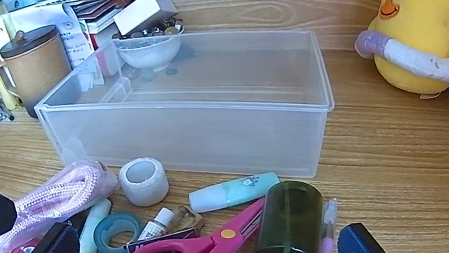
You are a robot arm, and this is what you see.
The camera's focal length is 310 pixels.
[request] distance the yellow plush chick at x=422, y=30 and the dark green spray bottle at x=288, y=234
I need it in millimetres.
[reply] 255 mm or so.
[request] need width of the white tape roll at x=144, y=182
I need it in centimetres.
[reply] Looks like 3.9 cm.
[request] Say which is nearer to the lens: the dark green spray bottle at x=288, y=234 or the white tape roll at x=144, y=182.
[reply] That's the dark green spray bottle.
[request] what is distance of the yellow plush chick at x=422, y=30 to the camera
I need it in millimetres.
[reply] Estimated at 246 mm.
